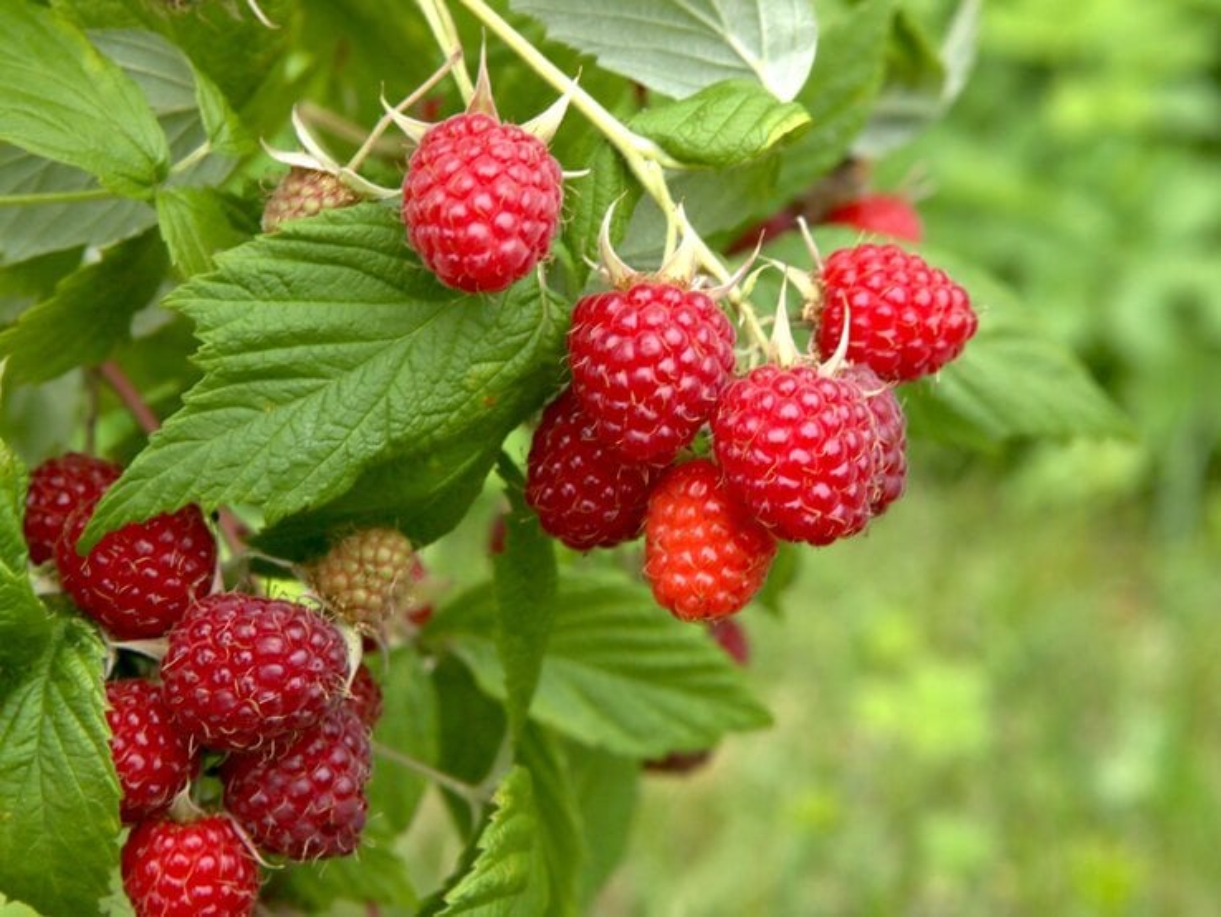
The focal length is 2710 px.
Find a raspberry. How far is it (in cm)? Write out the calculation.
Position in the image: (250, 671)
Edge pixels: (164, 684), (346, 656)
Span in pixels = sqrt((346 - 164)**2 + (684 - 656)**2) = 184 px
Physical span ~ 2.1 cm
Distance = focal length * physical span / span in pixels = 2710 * 2.1 / 184 = 30.9 cm
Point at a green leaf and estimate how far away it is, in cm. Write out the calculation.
Position in the image: (333, 369)
Edge pixels: (98, 505), (541, 290)
Span in pixels = sqrt((541 - 98)**2 + (505 - 290)**2) = 492 px
Physical span ~ 5.6 cm
Distance = focal length * physical span / span in pixels = 2710 * 5.6 / 492 = 30.8 cm
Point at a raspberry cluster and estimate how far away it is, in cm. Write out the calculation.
Position in the image: (751, 424)
Edge pixels: (540, 517), (973, 315)
Span in pixels = sqrt((973 - 540)**2 + (517 - 315)**2) = 478 px
Physical span ~ 5.4 cm
Distance = focal length * physical span / span in pixels = 2710 * 5.4 / 478 = 30.6 cm
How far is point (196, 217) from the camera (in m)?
0.321
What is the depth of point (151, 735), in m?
0.308
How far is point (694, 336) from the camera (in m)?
0.302
